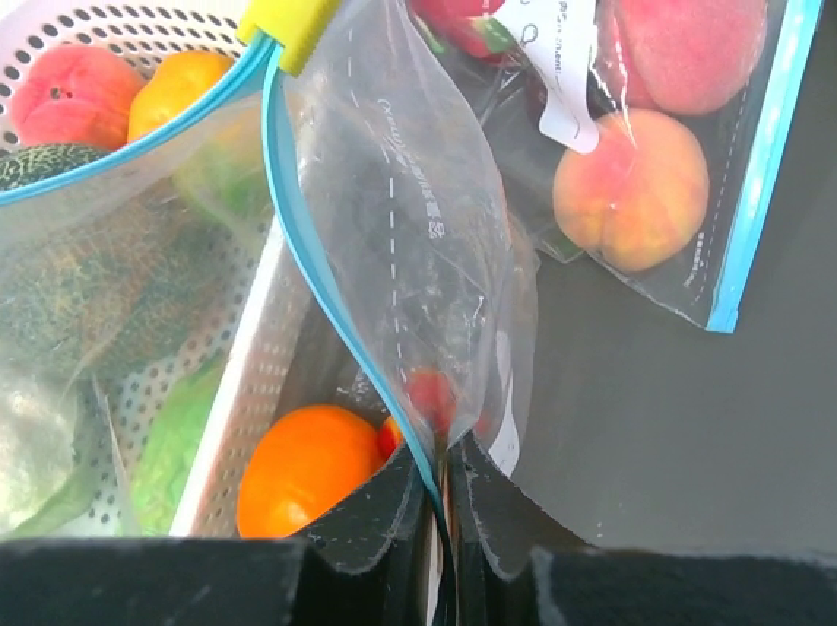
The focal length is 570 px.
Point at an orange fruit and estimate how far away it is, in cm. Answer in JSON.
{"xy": [317, 453], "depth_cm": 26.6}
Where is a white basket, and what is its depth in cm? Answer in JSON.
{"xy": [142, 32], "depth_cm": 32.6}
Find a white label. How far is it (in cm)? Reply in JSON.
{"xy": [554, 29], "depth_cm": 23.1}
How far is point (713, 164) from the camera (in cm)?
26.7
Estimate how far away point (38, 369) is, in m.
0.28
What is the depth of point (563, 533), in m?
0.09
